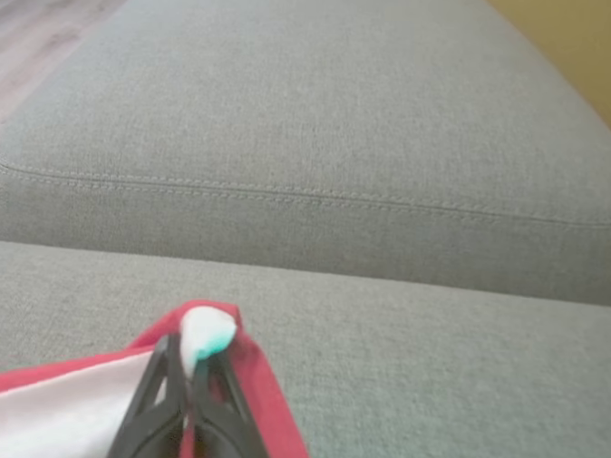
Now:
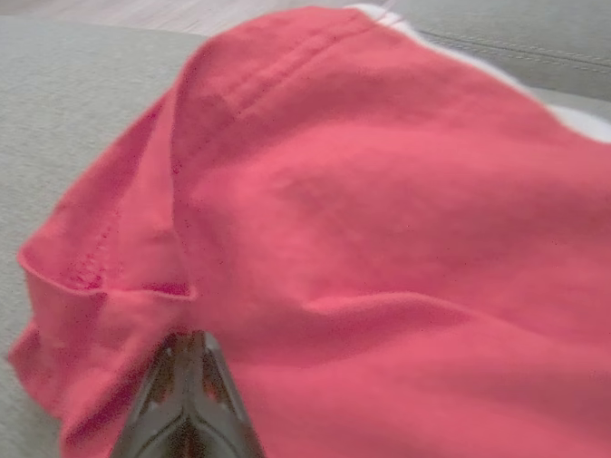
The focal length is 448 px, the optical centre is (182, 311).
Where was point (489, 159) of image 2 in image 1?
out of view
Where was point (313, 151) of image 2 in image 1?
out of view
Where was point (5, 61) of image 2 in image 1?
out of view
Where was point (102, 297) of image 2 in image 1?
out of view
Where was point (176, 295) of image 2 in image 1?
out of view
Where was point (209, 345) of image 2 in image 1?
out of view
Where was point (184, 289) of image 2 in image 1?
out of view
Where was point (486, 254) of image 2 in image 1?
out of view
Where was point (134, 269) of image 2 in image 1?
out of view
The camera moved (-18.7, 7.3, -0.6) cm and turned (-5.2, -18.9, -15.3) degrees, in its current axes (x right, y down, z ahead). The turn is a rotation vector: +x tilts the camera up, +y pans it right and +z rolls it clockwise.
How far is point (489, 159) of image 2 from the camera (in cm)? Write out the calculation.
In image 1: out of view, so can't triangulate
Depth: about 9.2 cm
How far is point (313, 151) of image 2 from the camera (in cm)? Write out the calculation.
In image 1: out of view, so can't triangulate
Depth: about 10.3 cm
